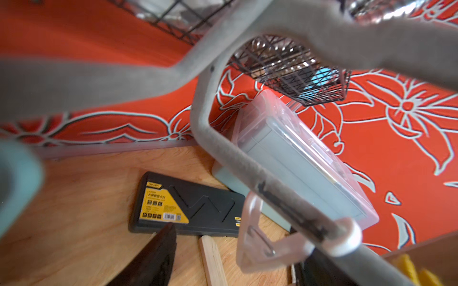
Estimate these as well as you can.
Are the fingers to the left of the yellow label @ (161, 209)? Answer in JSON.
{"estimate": false}
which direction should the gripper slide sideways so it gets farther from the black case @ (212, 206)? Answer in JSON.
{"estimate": "right"}
